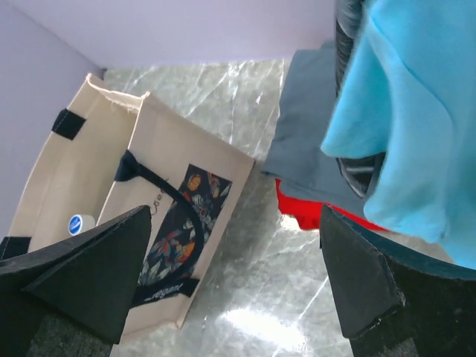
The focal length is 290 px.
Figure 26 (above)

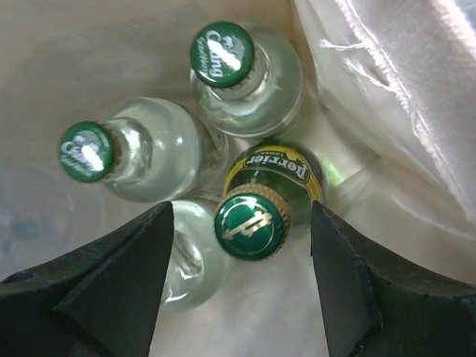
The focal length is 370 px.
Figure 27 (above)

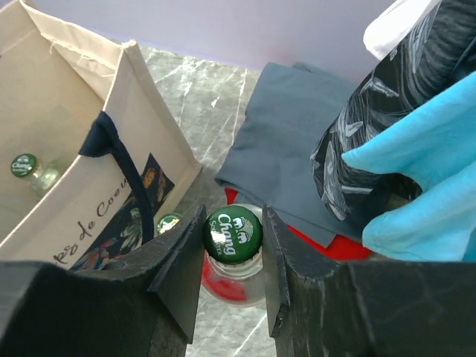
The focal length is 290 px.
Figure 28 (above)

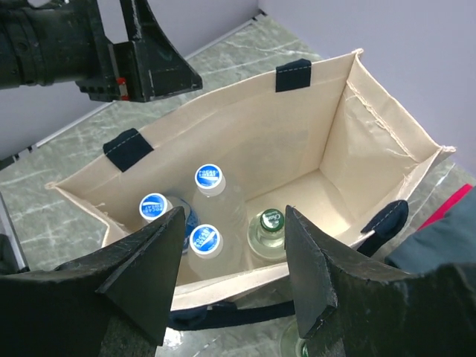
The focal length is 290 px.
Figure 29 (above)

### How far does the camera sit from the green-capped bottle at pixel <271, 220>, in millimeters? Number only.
324

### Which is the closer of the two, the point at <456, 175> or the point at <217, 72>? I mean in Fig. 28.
point at <456, 175>

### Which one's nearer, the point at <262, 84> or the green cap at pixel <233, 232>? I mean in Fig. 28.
green cap at pixel <233, 232>

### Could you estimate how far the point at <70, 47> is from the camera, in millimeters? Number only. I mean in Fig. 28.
273

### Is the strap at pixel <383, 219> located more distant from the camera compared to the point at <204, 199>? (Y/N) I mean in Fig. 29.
N

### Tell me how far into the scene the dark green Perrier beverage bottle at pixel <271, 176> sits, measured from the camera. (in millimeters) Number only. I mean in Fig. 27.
182

